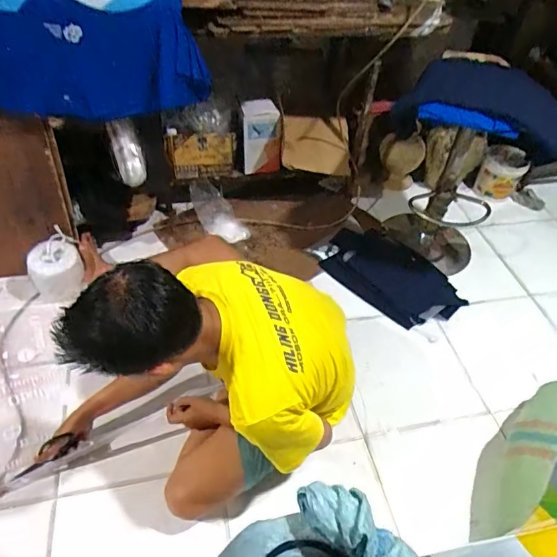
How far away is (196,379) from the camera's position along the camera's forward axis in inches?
54.36

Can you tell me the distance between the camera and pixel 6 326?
1477 mm

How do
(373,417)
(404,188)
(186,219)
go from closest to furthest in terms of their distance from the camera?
(373,417), (186,219), (404,188)

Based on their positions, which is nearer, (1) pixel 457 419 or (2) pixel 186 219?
(1) pixel 457 419

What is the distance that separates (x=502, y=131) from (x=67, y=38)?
120.2cm

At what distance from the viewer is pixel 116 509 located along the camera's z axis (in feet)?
3.77

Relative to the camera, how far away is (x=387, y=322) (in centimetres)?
159.8

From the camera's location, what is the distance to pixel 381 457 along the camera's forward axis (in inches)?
50.01

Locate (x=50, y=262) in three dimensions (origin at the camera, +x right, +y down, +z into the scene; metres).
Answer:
(-0.734, -0.052, 1.481)

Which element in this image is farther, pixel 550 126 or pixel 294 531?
pixel 550 126

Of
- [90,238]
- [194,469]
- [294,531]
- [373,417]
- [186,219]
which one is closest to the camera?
[294,531]

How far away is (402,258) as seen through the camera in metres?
1.82

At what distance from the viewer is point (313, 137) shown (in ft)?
6.13

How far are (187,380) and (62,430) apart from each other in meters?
0.36

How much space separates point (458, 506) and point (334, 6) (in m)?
1.49

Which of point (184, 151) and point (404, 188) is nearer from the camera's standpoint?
point (184, 151)

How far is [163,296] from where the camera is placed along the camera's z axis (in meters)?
0.75

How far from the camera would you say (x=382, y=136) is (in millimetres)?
2095

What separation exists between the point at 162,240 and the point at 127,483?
96.6 cm

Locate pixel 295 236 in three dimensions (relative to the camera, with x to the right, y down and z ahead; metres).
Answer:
(0.069, -0.174, 1.899)

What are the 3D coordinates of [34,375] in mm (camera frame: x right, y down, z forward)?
(-711, 282, 1342)

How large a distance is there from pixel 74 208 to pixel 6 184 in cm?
20.9

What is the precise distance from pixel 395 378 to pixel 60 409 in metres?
0.99
